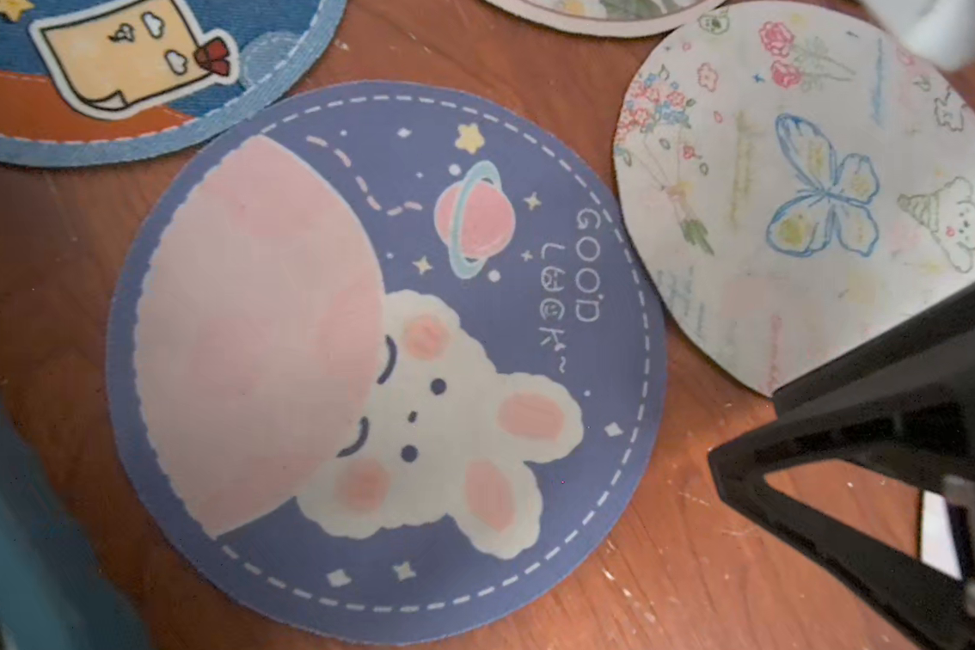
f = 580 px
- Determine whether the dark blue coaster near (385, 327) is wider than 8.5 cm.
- yes
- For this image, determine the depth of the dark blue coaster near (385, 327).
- 19.4 cm
